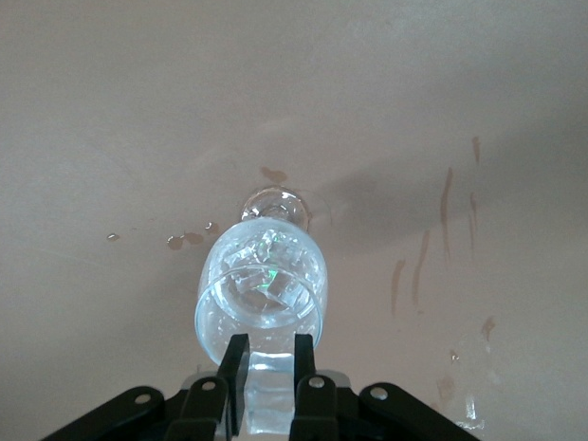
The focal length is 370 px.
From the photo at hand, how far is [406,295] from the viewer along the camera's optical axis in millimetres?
392

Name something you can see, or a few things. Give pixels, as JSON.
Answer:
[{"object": "wine glass", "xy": [264, 280]}]

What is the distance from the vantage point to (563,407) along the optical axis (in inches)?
16.83

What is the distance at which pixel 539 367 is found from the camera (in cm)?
41.3

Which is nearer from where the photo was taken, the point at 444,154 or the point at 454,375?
the point at 444,154

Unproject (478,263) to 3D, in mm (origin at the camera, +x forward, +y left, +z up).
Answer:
(382, -193, -45)

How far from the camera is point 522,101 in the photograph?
0.340 meters

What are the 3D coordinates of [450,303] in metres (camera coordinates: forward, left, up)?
(0.394, -0.169, -0.089)

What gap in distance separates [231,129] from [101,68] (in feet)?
0.426

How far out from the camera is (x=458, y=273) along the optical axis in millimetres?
385

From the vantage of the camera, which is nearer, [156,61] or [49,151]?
[156,61]

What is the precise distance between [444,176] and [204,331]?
10.81 inches

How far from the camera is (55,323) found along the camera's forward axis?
1.326ft

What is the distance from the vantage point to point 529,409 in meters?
0.429

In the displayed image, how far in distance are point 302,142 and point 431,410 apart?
282 mm

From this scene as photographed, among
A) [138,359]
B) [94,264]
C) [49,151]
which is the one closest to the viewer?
[49,151]

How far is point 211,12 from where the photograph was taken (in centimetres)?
32.2

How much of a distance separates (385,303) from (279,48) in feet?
0.904
